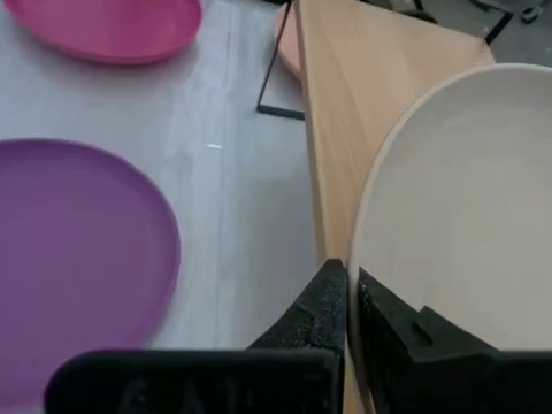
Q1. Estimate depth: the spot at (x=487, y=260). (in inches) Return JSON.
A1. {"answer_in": 5.5}

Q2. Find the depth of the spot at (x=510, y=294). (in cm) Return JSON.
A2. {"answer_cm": 13.9}

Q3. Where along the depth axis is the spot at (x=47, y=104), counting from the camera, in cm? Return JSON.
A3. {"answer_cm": 35.6}

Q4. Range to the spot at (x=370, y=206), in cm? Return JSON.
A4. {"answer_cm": 12.1}

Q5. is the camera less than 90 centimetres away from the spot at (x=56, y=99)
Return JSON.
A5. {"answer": true}

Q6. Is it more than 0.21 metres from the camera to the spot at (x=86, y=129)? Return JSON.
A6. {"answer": true}

